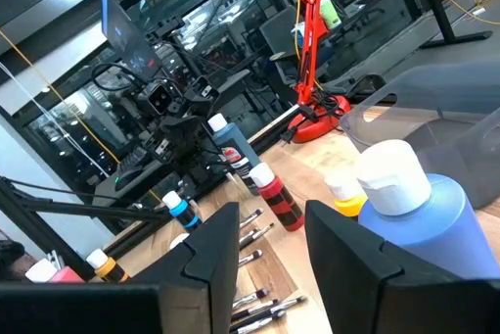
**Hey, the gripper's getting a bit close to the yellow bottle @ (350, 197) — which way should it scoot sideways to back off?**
Left

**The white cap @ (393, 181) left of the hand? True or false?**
False

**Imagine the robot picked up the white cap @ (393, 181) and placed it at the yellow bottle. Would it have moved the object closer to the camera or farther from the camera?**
Farther

